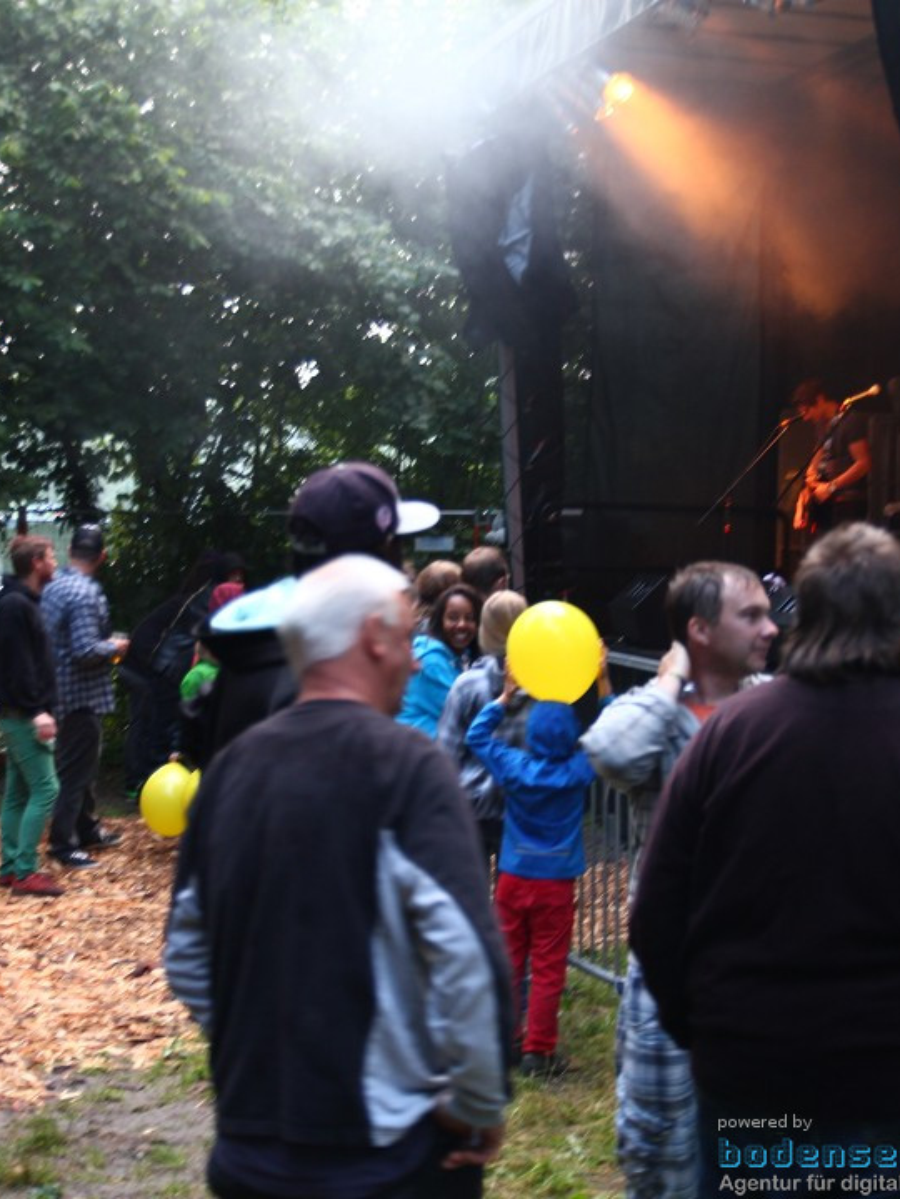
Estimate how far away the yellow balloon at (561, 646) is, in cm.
485.9
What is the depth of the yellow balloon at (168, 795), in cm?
571.9
